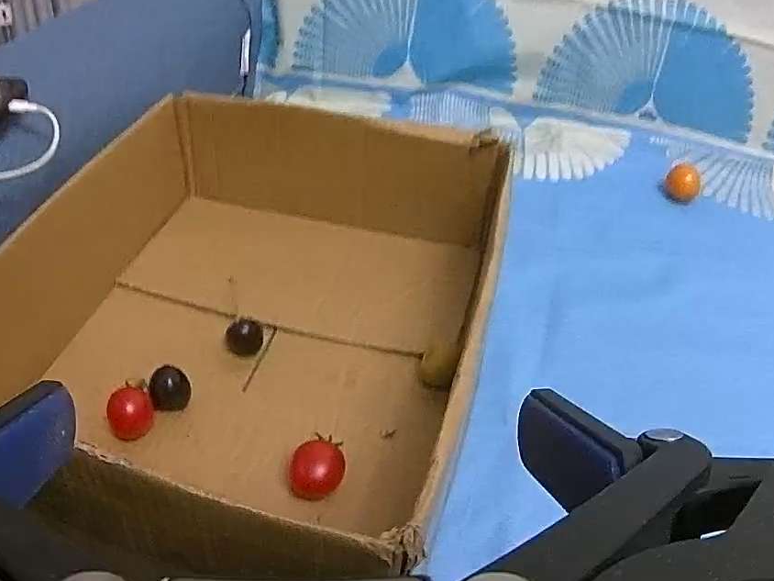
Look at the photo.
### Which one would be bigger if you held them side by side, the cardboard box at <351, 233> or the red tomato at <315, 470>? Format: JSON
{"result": "cardboard box"}

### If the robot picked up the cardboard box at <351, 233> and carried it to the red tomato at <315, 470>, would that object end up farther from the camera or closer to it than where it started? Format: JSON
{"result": "closer"}

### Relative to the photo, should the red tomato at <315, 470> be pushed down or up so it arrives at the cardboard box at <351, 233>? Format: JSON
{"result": "up"}

